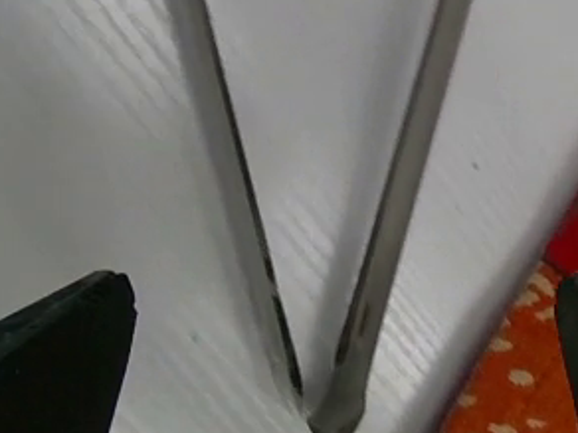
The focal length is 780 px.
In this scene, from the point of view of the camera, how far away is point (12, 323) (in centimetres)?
12.0

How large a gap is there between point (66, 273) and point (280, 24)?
0.296 ft

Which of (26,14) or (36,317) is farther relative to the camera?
(26,14)

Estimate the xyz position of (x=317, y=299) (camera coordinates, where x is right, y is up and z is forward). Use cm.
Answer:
(0.9, -2.5, 23.6)

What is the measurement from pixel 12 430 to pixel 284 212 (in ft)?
0.426

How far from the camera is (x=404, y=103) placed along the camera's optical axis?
0.234 metres

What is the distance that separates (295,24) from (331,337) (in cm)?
9.5

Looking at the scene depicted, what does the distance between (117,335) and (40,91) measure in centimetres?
8.5

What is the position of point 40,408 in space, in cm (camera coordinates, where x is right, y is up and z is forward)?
(-3.5, -2.8, 11.6)

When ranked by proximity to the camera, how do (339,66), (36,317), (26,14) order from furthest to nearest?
1. (339,66)
2. (26,14)
3. (36,317)

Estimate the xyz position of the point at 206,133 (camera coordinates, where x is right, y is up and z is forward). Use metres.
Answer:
(-0.022, 0.023, 0.219)

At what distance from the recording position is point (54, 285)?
21.5cm

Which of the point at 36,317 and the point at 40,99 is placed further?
the point at 40,99

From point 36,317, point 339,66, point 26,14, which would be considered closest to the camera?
point 36,317

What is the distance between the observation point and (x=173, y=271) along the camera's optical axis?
22.3cm

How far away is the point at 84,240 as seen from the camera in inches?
8.47

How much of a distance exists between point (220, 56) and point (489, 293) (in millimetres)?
116

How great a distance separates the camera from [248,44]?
0.218m

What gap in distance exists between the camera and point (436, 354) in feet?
0.823

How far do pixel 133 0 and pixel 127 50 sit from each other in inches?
0.51

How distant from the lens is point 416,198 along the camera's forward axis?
0.786ft

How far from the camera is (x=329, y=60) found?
0.225 metres

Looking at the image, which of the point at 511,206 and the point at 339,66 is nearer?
the point at 339,66
